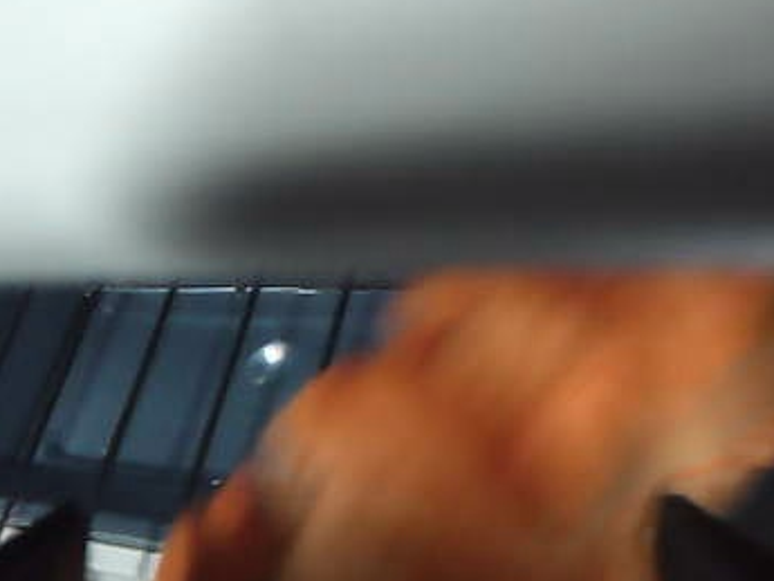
Q1. Aligning with the bread at pixel (x=490, y=517). Lateral correction? Vertical correction? Answer in a sentence.
A1. Along its own axes, the gripper should go toward the bread at pixel (x=490, y=517) by 12 mm right and 7 mm up.

